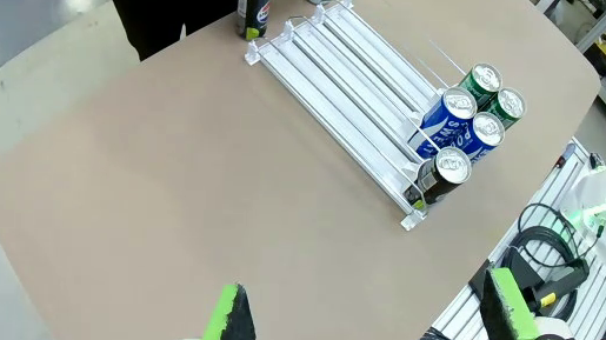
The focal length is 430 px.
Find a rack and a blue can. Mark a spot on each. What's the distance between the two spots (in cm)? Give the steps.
Rack: at (350, 75), depth ~ 70.2 cm
Blue can: at (454, 111), depth ~ 55.1 cm
Offset across the image ~ 15.3 cm
Depth offset = 70.2 - 55.1 = 15.1 cm
Total distance = sqrt(offset across the image**2 + depth offset**2) = sqrt(15.3**2 + 15.1**2) = 21.5 cm
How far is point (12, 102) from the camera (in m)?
1.375
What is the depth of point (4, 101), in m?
1.365
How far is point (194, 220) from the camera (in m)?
0.552
